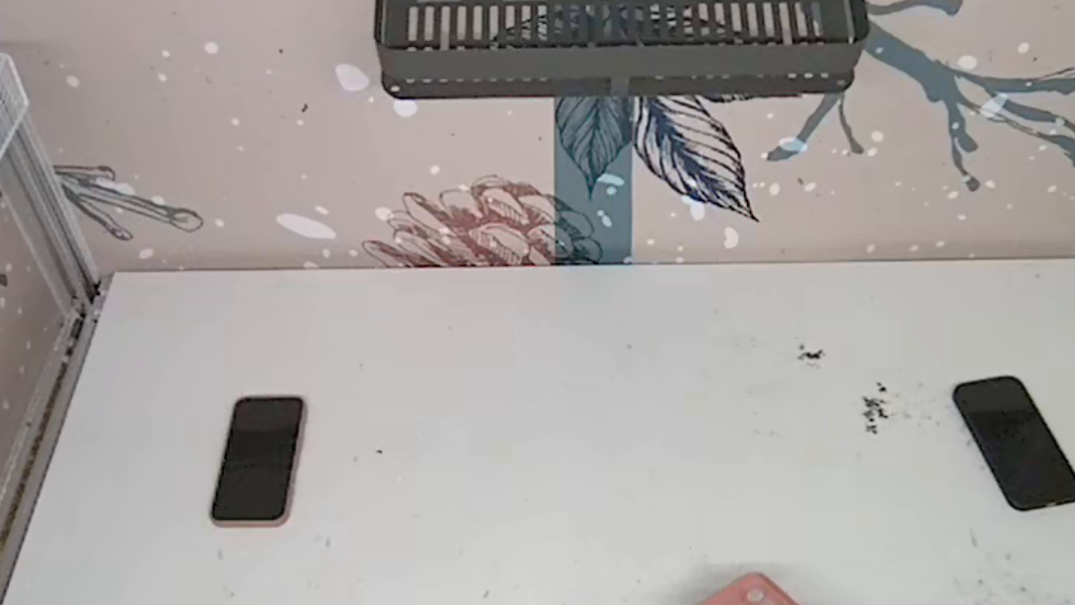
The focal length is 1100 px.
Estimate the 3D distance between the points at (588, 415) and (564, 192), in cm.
26.3
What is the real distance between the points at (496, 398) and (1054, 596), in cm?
55.7
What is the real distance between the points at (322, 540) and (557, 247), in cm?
45.0
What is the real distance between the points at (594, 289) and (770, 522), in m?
0.37
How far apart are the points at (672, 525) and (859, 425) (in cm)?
23.4
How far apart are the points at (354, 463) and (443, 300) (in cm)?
26.0
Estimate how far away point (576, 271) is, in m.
1.30
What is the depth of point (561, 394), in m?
1.15
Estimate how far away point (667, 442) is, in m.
1.10
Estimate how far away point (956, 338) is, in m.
1.20
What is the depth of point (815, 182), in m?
1.22
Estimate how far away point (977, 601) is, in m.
0.98
